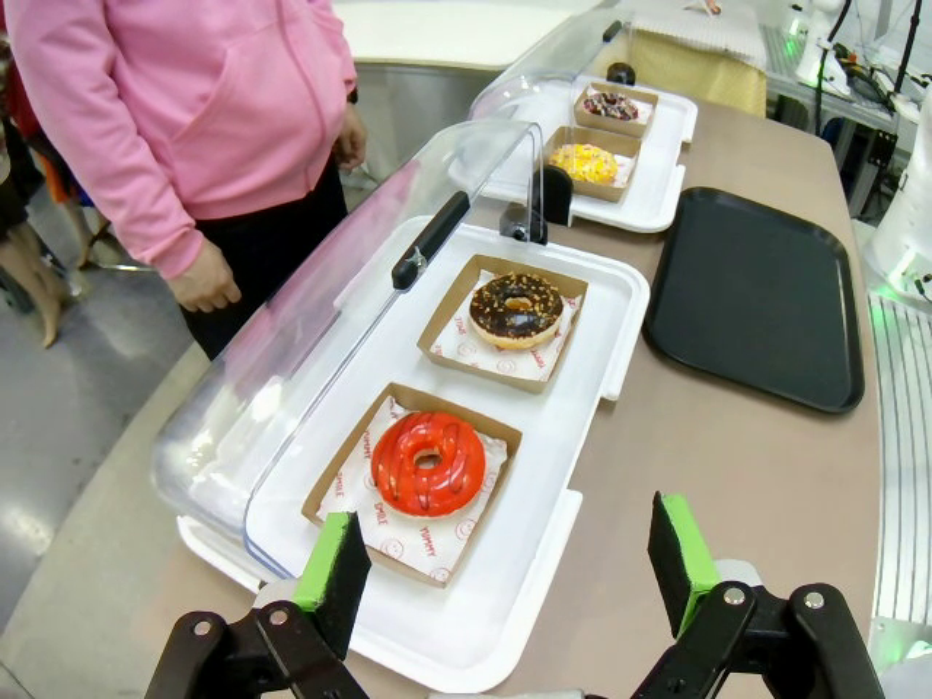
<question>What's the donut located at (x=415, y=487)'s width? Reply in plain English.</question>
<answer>Close to 9.0 centimetres.</answer>
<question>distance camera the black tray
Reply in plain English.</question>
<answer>Estimated at 56.2 centimetres.</answer>
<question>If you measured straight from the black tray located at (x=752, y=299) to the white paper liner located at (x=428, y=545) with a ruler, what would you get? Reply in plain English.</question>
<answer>45.8 centimetres</answer>
